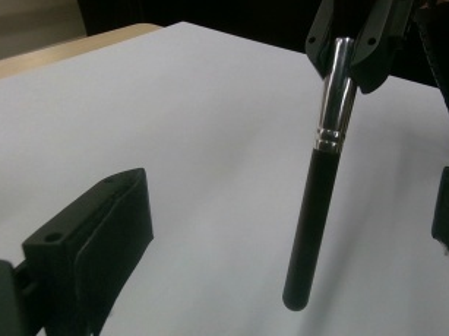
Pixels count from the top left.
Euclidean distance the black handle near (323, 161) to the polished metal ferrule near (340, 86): 3.0cm.
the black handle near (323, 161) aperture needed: 1.0cm.
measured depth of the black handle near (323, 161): 12.7cm.
